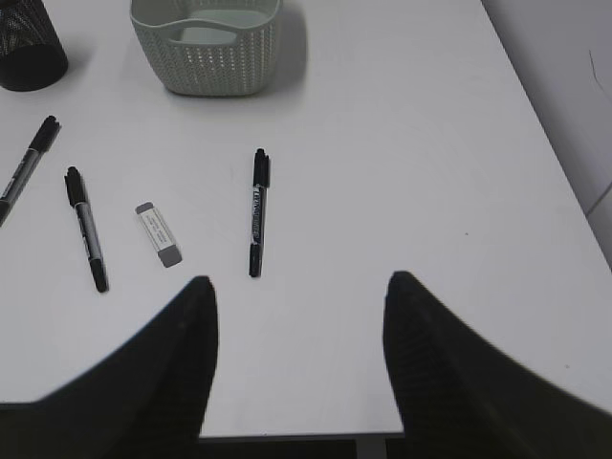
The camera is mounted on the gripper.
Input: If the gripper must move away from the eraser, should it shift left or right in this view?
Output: Right.
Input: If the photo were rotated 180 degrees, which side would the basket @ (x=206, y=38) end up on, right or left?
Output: Right.
